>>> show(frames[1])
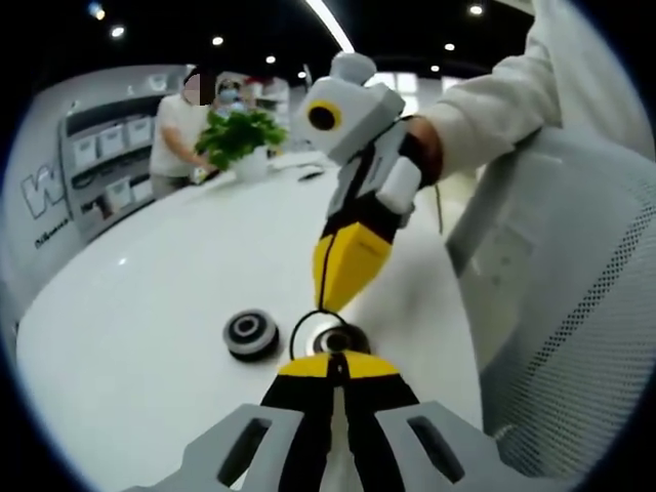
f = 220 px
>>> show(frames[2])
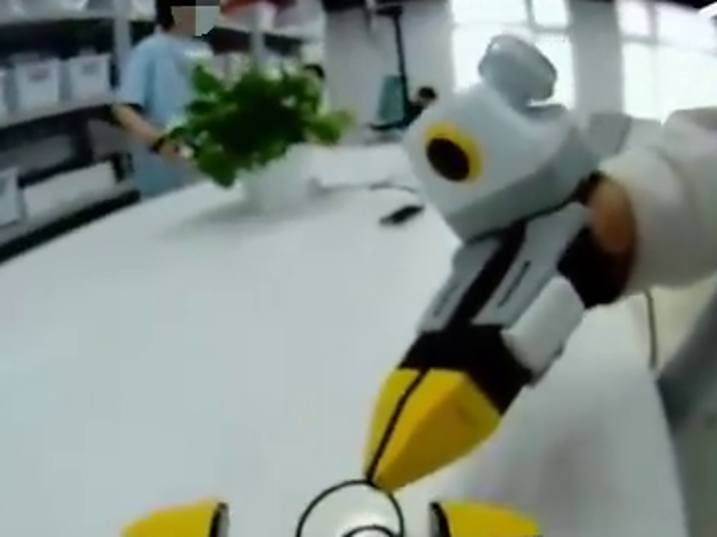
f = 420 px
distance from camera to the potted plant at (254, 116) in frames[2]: 74.7cm
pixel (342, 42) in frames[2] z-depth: 461.6cm
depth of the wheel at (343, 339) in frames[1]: 13.4cm
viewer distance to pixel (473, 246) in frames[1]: 24.1cm
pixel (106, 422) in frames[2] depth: 26.8cm
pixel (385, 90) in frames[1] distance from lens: 12.9cm
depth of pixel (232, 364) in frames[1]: 13.6cm
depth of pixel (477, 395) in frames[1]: 9.8cm
